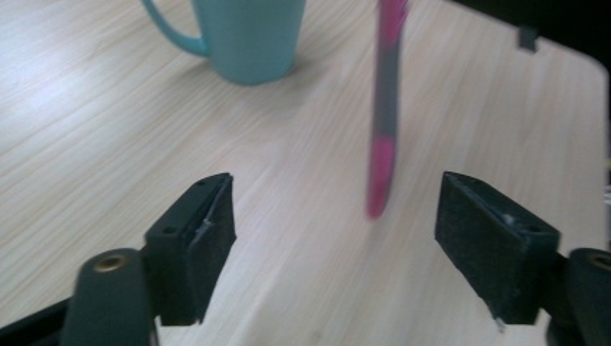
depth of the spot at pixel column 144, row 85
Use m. About 0.241 m.
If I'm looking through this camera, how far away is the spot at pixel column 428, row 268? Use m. About 0.192 m.
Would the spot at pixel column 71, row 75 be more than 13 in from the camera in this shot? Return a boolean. False
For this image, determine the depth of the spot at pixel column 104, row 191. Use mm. About 192 mm.
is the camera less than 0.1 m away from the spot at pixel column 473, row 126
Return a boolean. False
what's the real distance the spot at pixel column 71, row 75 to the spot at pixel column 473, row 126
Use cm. About 32.4 cm.
